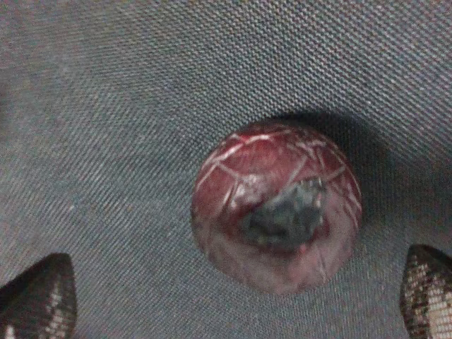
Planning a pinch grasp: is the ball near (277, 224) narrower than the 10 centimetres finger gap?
yes
